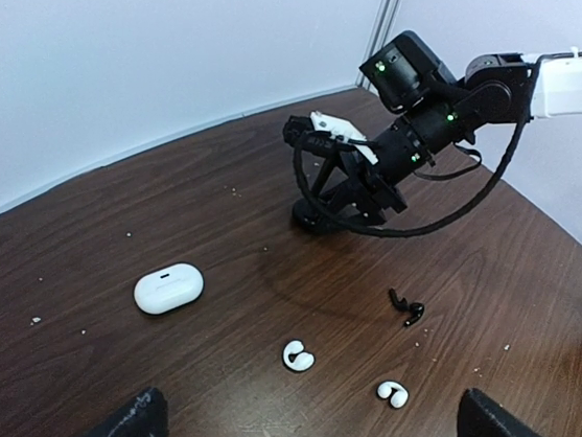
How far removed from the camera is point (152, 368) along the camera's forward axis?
0.879ft

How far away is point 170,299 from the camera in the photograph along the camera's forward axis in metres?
0.299

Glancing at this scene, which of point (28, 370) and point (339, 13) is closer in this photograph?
point (28, 370)

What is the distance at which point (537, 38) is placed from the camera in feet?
1.594

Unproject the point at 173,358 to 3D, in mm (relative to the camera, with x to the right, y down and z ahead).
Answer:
(-103, 120, 279)

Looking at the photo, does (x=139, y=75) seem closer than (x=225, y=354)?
No

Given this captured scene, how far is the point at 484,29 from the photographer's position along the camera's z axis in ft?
1.825

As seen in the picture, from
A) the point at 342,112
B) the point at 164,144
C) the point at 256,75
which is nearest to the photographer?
the point at 164,144

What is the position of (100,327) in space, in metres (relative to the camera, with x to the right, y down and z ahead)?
(-0.177, 0.098, 0.282)

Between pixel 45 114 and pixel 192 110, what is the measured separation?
0.230m

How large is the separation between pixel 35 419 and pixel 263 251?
286mm

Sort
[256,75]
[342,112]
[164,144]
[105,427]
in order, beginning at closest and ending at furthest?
[105,427] → [164,144] → [256,75] → [342,112]

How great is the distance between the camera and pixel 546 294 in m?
0.408

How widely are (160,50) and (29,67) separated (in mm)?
177

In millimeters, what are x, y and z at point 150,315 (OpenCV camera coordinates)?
(-131, 89, 303)

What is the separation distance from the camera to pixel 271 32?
0.532m

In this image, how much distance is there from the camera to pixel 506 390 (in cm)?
29.8

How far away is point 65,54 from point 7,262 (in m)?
0.244

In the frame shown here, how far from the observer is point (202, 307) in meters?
0.320

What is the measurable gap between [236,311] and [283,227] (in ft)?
0.406

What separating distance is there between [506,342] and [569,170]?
42.8cm

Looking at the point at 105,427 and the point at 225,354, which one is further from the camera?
the point at 225,354

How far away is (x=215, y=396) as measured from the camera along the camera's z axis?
0.262 metres
